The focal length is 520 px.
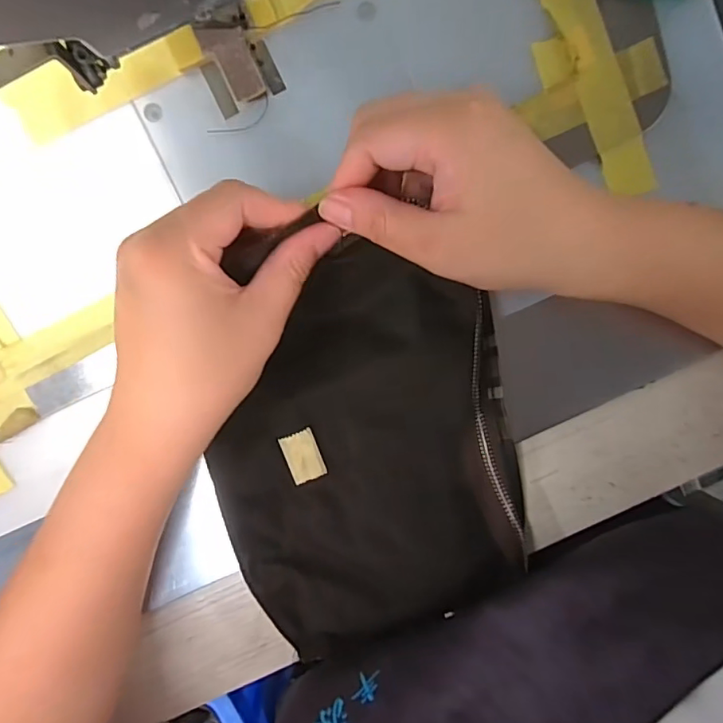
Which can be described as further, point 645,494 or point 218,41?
point 645,494

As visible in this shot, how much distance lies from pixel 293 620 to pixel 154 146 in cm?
26.5

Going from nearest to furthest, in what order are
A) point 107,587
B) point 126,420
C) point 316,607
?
point 126,420 → point 107,587 → point 316,607

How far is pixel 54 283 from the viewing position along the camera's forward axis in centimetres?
26.8

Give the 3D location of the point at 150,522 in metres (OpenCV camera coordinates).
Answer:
(-0.092, 0.070, 0.224)

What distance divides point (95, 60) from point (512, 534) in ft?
0.94

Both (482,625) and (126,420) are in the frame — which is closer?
(126,420)

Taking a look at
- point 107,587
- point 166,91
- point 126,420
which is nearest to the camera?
point 126,420

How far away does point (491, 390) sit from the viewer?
27.4 centimetres

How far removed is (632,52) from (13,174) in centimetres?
31.7

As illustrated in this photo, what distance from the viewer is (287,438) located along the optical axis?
0.887ft

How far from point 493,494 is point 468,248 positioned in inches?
5.68

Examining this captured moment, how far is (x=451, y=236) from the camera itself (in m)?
0.20

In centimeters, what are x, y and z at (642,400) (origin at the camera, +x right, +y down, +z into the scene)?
(16.4, 2.3, 30.2)

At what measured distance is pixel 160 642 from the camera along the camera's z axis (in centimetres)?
30.4

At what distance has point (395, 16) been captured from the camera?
0.846 feet

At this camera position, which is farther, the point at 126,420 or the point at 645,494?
the point at 645,494

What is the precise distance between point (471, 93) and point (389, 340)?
0.12 m

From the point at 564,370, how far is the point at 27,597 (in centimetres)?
28.8

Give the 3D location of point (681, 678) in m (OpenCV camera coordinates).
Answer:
(0.125, 0.124, 0.201)

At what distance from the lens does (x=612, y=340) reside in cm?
28.9

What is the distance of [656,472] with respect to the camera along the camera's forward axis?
305 millimetres

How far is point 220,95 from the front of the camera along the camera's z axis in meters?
0.26
